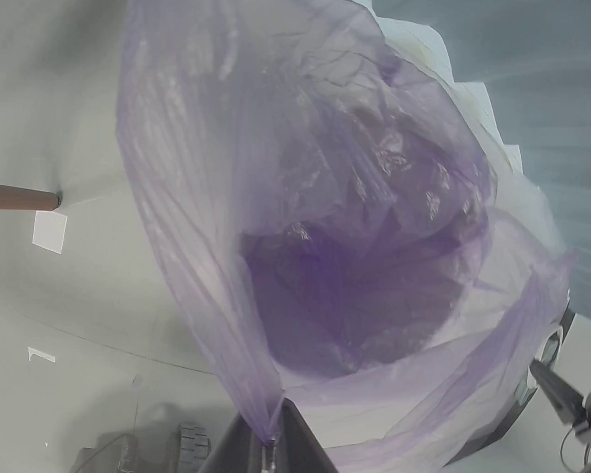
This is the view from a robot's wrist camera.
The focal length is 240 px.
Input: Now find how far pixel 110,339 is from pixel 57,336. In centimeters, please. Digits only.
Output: 10.7
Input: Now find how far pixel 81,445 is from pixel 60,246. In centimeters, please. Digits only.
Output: 48.8
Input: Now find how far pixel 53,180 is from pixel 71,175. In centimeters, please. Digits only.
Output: 3.4
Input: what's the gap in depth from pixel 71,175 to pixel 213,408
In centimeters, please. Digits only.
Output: 12.0
